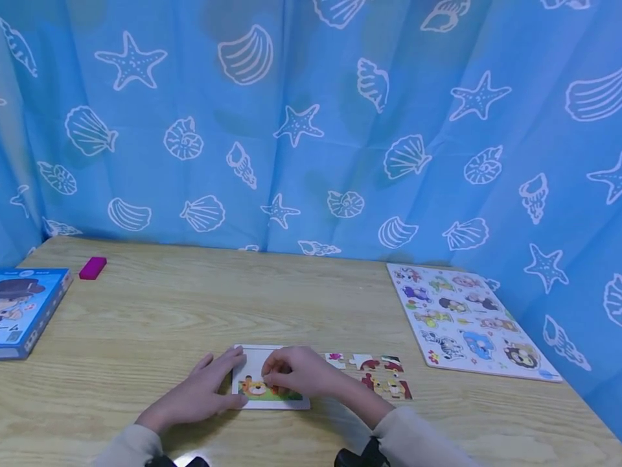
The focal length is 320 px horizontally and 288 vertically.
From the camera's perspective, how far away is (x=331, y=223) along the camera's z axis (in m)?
0.74

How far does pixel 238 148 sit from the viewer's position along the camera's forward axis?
60.5cm

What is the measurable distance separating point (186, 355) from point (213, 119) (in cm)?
45.5

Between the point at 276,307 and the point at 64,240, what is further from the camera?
the point at 64,240

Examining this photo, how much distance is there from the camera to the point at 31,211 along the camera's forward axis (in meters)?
0.63

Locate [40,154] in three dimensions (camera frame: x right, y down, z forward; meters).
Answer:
(-0.535, -0.173, 0.569)

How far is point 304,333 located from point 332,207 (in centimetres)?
29.6

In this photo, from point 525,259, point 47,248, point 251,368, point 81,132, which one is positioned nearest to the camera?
point 251,368

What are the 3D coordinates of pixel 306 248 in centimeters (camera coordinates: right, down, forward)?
(-1.3, 4.0, 77.0)

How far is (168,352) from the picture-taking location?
18.64 inches

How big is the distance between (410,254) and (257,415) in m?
0.55

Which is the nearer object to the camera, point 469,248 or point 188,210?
point 188,210

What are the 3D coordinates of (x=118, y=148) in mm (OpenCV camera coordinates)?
(-356, -175, 553)

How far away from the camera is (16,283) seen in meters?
0.48

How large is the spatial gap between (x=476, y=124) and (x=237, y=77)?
1.512 ft

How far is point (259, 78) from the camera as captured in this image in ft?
1.77

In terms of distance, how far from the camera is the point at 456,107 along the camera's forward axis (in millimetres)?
637

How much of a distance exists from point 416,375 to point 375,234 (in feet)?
1.11

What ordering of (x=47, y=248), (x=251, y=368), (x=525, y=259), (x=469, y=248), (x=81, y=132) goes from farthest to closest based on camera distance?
(x=469, y=248), (x=525, y=259), (x=47, y=248), (x=81, y=132), (x=251, y=368)

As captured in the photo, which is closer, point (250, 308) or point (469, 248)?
point (250, 308)

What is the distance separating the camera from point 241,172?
2.076ft

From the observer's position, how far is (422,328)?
2.058ft

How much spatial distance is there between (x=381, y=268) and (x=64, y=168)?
0.72 m
